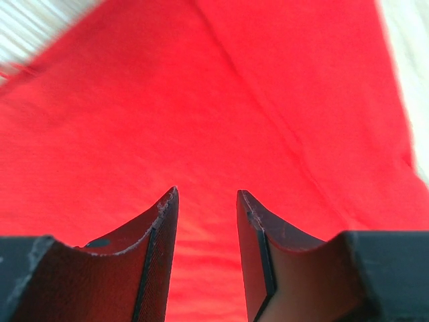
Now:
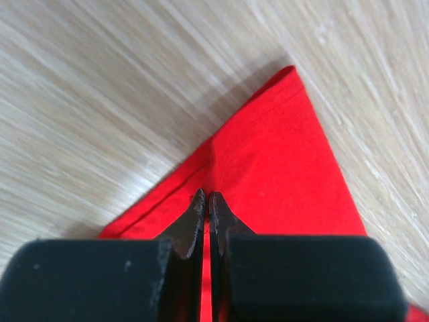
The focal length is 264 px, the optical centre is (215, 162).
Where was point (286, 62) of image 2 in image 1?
out of view
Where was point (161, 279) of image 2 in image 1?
on the gripper
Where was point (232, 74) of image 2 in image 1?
out of view
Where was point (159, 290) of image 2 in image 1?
on the gripper
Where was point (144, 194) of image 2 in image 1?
out of view
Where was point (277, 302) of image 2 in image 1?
on the gripper
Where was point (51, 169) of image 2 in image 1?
out of view
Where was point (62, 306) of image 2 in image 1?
on the gripper
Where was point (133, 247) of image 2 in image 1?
on the gripper
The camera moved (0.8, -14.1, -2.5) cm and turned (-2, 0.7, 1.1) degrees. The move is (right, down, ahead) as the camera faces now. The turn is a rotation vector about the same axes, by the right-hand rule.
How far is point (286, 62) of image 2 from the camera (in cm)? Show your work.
Same point in image 1: out of view, so can't triangulate
Depth by eye ≈ 16.7 cm
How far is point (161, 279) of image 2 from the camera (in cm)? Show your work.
Same point in image 1: it moves with the camera, so can't triangulate
Depth by eye ≈ 3.2 cm
